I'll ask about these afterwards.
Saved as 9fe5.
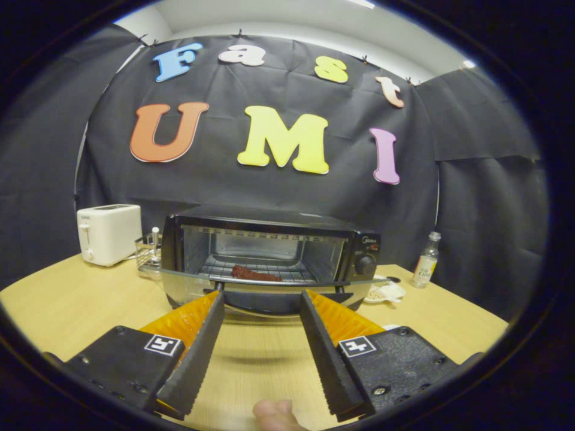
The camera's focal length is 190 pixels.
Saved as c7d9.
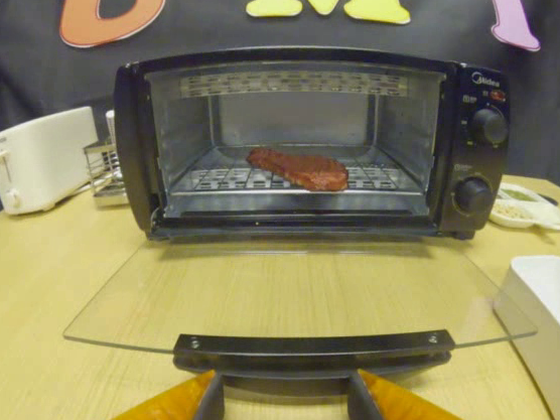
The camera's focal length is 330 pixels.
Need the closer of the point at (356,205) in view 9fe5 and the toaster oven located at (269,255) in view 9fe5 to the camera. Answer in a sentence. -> Depth-wise, of the point at (356,205) in view 9fe5 and the toaster oven located at (269,255) in view 9fe5, the nearer is the toaster oven located at (269,255) in view 9fe5.
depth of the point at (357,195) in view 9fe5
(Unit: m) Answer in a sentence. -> The point at (357,195) in view 9fe5 is at a depth of 0.760 m.
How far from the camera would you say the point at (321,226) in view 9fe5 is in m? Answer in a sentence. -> Seen from the camera, the point at (321,226) in view 9fe5 lies at a depth of 0.288 m.
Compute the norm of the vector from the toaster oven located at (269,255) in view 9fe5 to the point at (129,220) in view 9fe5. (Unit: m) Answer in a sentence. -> The distance of the toaster oven located at (269,255) in view 9fe5 from the point at (129,220) in view 9fe5 is about 0.424 m.
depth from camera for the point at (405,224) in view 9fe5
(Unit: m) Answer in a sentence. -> The camera sees the point at (405,224) in view 9fe5 at a depth of 0.821 m.
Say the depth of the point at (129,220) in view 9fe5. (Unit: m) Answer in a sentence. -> From the look of it, the point at (129,220) in view 9fe5 is 0.417 m from the camera.
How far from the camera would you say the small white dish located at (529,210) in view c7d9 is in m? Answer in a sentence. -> The small white dish located at (529,210) in view c7d9 sits 0.350 m from the camera.
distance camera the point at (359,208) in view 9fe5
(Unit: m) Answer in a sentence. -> Looking through the camera, the point at (359,208) in view 9fe5 is about 0.766 m away.
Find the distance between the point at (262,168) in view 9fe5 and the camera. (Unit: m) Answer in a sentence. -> The point at (262,168) in view 9fe5 has a depth from the camera of 0.679 m.
